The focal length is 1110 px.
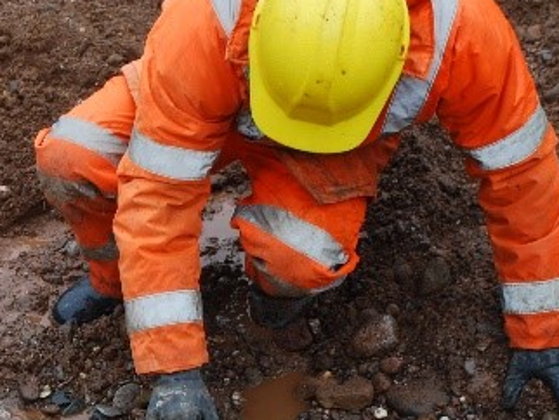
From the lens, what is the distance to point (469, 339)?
3.57 meters

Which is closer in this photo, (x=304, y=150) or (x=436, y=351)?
(x=304, y=150)

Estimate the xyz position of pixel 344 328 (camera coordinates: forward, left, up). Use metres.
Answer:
(3.64, -0.21, -0.39)

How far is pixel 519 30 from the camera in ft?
15.5

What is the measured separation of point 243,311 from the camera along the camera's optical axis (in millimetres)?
3691

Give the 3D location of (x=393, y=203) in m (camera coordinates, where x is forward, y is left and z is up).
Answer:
(3.96, -0.39, 0.02)

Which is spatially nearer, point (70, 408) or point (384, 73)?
point (384, 73)

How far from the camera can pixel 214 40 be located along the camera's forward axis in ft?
9.67

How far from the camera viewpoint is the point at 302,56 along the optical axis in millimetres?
2708

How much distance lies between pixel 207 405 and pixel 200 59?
988 mm

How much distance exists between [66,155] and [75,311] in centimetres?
60

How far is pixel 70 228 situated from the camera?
384cm

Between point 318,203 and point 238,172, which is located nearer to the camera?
point 318,203

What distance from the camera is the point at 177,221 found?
3087 mm

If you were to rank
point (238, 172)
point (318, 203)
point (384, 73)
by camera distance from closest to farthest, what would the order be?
point (384, 73) < point (318, 203) < point (238, 172)

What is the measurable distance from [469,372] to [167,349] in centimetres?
99

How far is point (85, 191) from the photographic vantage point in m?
3.42

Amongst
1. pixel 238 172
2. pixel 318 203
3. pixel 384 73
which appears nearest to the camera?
pixel 384 73

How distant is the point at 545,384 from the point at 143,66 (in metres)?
1.54

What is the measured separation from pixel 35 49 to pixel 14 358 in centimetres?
139

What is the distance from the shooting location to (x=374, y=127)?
3.04 meters

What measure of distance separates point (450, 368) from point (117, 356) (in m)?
1.06

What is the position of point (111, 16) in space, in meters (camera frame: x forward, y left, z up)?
(4.60, 0.69, 0.79)
